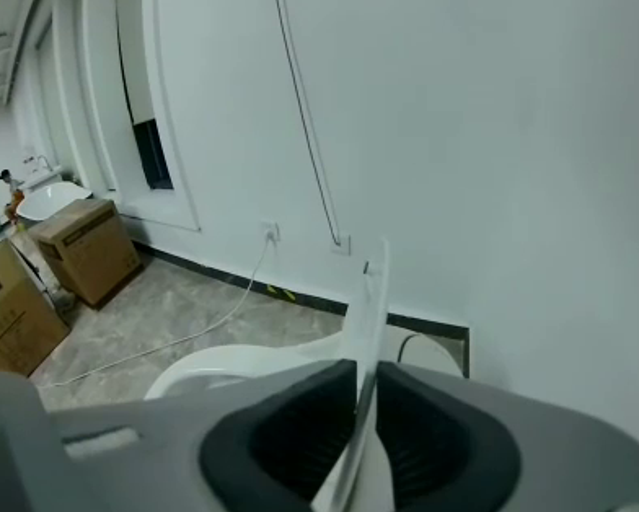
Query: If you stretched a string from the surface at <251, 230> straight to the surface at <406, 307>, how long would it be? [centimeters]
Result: 82.5
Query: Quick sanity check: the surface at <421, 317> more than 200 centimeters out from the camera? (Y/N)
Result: N.
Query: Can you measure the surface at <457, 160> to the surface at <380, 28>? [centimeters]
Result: 46.5
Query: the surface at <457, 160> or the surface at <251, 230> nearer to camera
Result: surface at <457, 160>
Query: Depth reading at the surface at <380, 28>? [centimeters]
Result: 52.8
